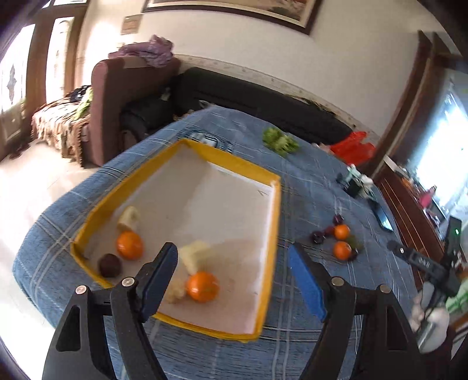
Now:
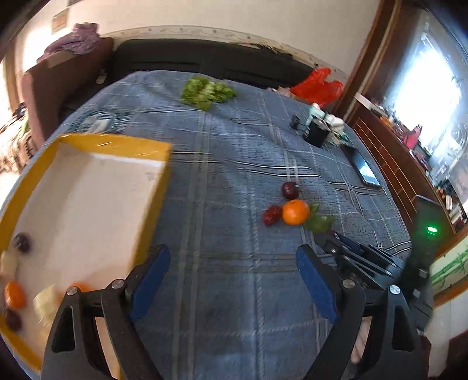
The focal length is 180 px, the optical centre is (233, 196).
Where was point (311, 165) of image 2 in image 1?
[349, 208]
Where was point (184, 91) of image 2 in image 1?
[265, 137]
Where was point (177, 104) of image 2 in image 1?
[263, 147]
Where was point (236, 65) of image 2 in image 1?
[287, 117]
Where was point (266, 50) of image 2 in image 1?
[314, 106]
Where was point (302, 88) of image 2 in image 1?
[341, 147]
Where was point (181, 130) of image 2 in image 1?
[272, 168]
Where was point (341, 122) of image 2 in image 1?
[371, 181]
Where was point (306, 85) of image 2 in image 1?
[344, 145]
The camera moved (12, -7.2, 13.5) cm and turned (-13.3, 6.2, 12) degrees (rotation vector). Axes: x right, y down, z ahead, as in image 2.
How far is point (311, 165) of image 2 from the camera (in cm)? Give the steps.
Match in image 1: (349, 208)
Lens distortion: too large to triangulate
Estimated depth ≈ 33.8 cm
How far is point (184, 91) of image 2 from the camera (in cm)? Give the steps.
Match in image 1: (265, 137)
Lens distortion: too large to triangulate
Estimated depth ≈ 40.4 cm
